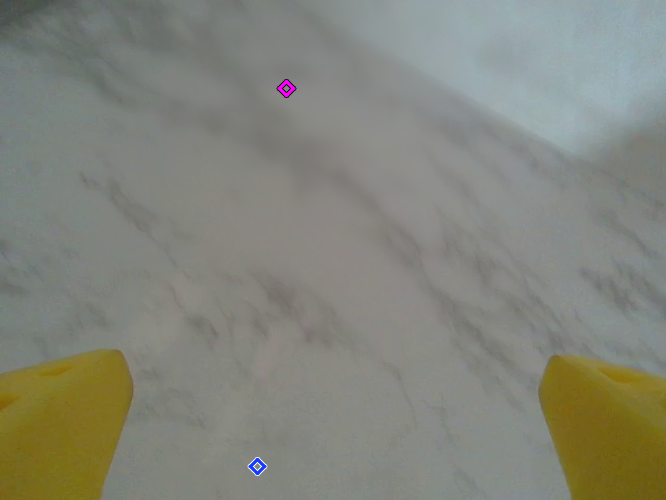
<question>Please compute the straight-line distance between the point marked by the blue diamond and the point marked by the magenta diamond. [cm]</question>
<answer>33.3 centimetres.</answer>
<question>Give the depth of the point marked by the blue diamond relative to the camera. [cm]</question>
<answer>23.5 centimetres.</answer>
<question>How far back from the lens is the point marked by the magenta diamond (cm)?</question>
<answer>40.5 centimetres.</answer>
